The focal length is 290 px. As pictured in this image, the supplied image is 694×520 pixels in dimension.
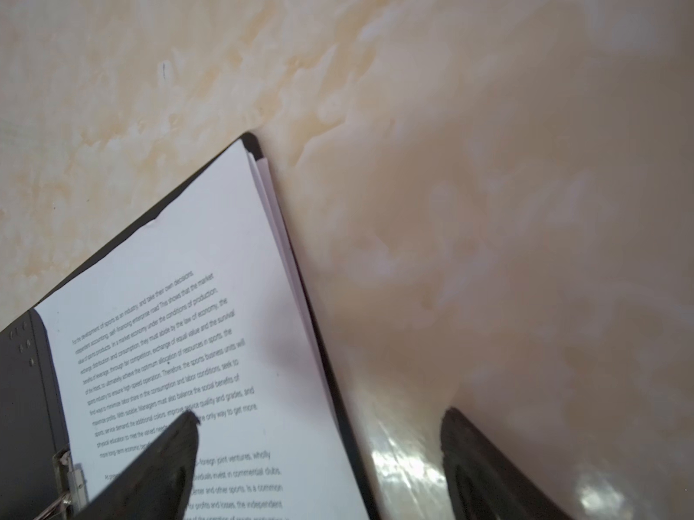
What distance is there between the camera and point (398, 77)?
0.104 m

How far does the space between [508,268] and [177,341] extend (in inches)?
5.92

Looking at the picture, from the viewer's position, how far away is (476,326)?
0.096 m

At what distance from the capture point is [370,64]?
0.352 feet

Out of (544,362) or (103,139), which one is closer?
(544,362)

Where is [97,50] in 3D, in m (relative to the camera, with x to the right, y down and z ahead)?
(-0.160, -0.126, 0.172)

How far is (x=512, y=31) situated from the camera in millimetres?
92

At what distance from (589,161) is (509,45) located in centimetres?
4.0

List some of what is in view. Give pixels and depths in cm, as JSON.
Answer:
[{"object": "files", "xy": [197, 270], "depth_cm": 14.1}]

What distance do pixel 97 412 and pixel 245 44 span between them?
22.0cm

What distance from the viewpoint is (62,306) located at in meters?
0.191

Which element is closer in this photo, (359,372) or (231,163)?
(359,372)

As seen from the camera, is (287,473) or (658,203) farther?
(287,473)

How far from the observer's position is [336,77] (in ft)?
0.368

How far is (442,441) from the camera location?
0.314 ft

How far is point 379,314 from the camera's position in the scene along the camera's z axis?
0.353 ft

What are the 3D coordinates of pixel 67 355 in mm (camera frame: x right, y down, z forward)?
(-196, 63, 185)
